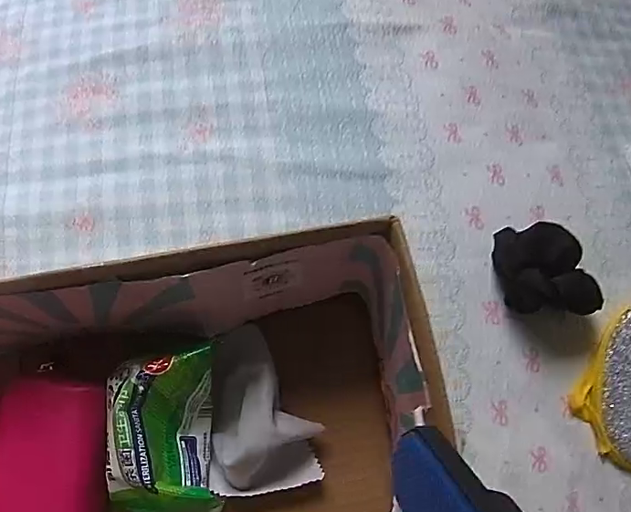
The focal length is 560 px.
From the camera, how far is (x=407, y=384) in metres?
0.26

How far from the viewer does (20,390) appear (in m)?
0.27

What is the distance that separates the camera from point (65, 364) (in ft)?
1.02

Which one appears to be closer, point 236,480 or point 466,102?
point 236,480

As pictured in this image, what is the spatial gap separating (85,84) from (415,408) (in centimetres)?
32.1

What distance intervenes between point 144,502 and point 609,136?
0.40 meters

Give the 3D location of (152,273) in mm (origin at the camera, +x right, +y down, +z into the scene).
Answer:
(-73, 8, 244)

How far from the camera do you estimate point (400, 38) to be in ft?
1.31

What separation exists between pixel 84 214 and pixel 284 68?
17.5 cm

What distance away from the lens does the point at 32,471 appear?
0.26m

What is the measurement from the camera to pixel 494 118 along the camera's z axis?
1.252 ft

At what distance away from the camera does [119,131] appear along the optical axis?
368mm

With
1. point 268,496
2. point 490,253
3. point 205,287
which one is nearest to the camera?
point 205,287

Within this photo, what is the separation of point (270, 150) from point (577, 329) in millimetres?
236

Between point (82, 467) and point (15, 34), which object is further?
point (15, 34)

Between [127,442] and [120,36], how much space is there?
30.3 cm

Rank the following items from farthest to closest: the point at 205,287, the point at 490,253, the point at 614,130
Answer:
the point at 614,130 → the point at 490,253 → the point at 205,287

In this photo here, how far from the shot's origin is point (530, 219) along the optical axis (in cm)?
36.0

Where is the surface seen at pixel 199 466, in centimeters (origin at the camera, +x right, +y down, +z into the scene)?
(-5.8, 11.3, 27.9)

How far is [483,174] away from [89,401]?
0.28 meters

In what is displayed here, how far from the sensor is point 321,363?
322 millimetres

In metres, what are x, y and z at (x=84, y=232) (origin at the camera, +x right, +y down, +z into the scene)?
(-0.150, -0.016, 0.344)

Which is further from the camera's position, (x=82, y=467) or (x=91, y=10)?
(x=91, y=10)
